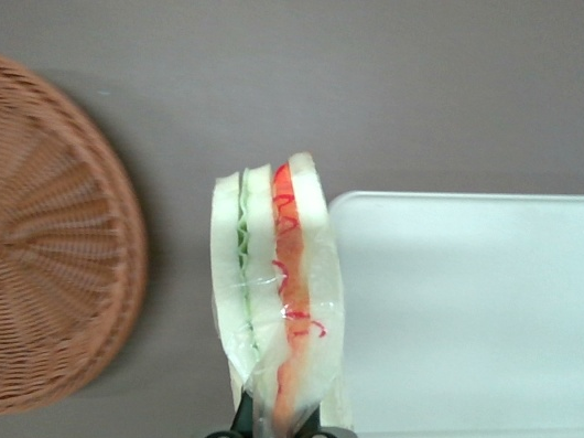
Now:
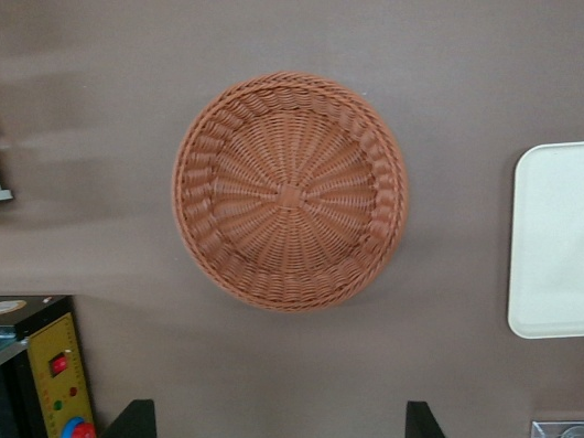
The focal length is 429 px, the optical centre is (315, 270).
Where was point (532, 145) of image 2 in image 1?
[347, 188]
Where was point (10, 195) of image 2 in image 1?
out of view
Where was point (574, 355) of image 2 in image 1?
out of view
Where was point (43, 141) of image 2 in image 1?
out of view
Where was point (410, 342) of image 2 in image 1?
out of view
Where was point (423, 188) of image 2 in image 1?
[195, 237]
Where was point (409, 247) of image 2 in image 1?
[178, 320]
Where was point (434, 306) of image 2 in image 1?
[219, 401]
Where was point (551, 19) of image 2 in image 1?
[367, 16]
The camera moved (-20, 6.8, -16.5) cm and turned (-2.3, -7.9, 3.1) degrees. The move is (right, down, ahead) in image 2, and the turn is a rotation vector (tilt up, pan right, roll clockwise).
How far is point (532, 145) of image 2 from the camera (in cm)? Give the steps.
In image 1: (347, 188)
Lens distortion: small
Without the rotation = (347, 188) rotated by (2.3, 7.9, -3.1) degrees = (403, 165)
Disparity in x = 403 - 532 = -129 px
Pixels from centre = 403 - 315 = 88 px
Depth = (focal length * move right - pixels from centre * move ahead) / disparity = (429 * (-20) - 88 * (-16.5)) / (-129) = (-8580 - (-1452)) / (-129) = -7128 / (-129) = 55.3 cm
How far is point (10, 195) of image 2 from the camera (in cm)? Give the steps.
In image 1: out of view, so can't triangulate
Estimated depth ≈ 59.5 cm
